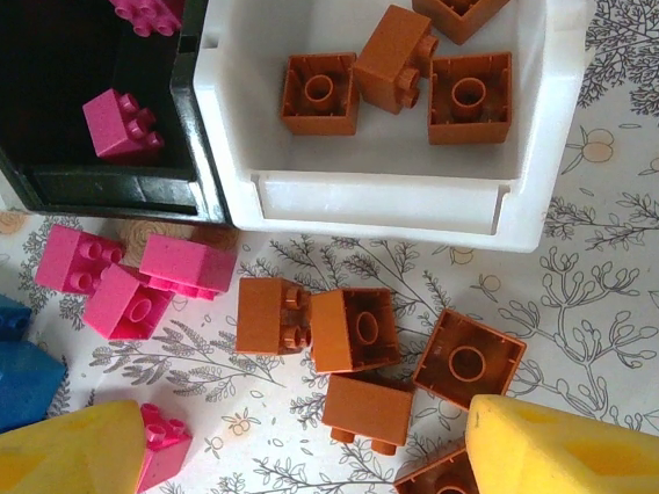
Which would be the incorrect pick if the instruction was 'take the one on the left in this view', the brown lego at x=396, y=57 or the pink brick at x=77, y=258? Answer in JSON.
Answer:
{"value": "the brown lego"}
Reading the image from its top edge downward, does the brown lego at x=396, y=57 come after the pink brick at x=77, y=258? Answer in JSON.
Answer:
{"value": "no"}
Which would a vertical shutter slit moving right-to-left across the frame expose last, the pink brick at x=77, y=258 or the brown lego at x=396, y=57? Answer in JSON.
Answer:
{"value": "the pink brick"}
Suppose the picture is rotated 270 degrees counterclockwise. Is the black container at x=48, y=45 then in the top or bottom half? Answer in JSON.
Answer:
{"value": "top"}
